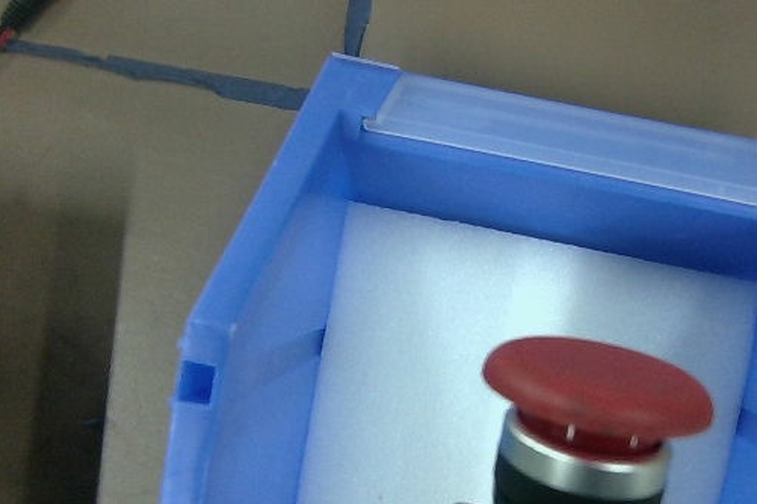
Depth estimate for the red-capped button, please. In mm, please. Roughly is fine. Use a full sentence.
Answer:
The red-capped button appears at a camera distance of 124 mm.
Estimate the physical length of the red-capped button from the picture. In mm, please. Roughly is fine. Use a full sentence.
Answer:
The span of the red-capped button along its longest direction is 43 mm.
